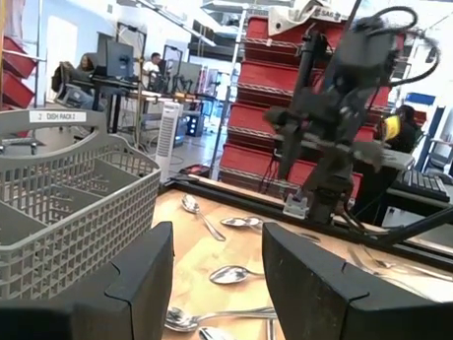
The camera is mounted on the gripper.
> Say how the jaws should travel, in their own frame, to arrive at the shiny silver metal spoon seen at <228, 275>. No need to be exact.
Head 42mm right, 244mm down and 308mm forward.
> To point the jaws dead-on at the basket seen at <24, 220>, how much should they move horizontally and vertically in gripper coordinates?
It's 162mm left and 74mm down in the gripper's frame.
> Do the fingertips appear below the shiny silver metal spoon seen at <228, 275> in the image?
No.
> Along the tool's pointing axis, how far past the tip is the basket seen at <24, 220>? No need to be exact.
That'd be 157mm.
